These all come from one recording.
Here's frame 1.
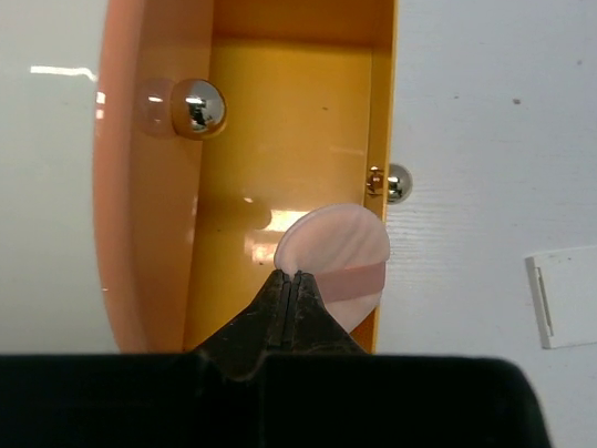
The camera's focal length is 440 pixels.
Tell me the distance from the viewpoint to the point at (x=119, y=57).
13.0cm
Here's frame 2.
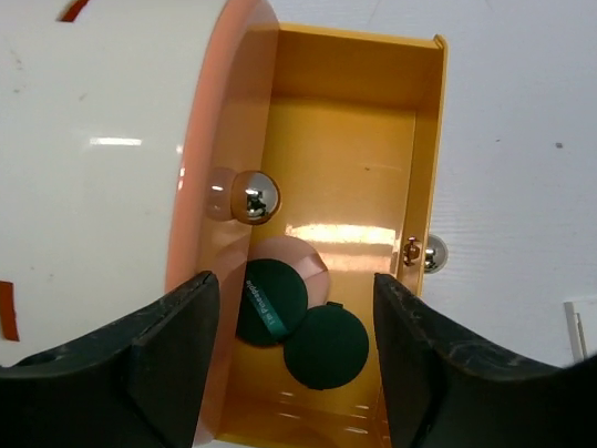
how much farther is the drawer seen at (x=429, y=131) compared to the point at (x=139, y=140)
10.9cm
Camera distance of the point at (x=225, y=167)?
16.5cm
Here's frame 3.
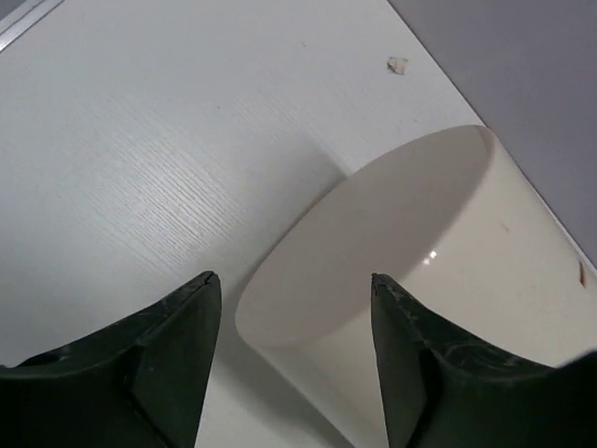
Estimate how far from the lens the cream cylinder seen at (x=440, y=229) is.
23.1cm
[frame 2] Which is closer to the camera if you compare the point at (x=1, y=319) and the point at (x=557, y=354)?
the point at (x=1, y=319)
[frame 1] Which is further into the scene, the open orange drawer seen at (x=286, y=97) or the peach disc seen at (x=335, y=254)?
the open orange drawer
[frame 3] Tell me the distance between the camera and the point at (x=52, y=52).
37.4cm
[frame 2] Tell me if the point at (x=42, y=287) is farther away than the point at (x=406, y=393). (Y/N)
Y
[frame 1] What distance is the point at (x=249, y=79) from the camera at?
28.8cm
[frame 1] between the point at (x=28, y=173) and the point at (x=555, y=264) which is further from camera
the point at (x=555, y=264)
